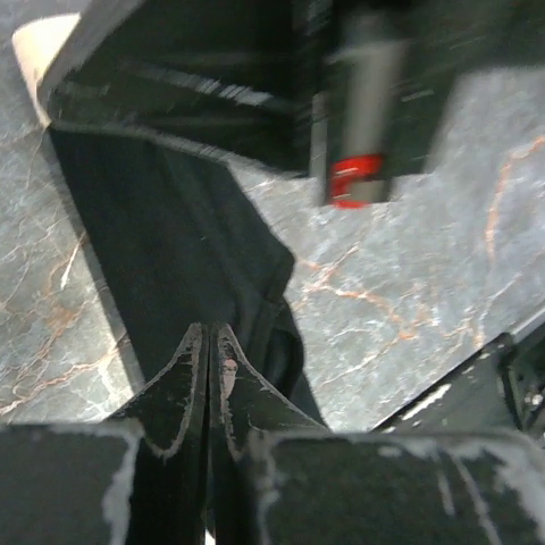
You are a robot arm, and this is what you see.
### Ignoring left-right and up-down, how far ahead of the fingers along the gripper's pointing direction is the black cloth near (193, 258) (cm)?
Around 7.0 centimeters forward.

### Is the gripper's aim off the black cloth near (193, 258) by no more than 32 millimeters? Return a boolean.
False

